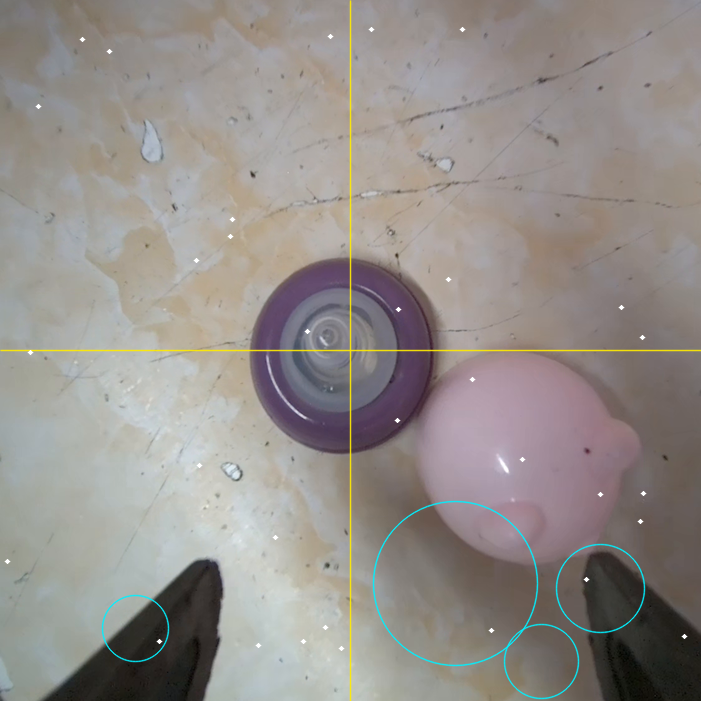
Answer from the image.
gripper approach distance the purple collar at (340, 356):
5.9 cm
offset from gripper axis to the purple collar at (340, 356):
Left 2.0 cm and up 2.7 cm
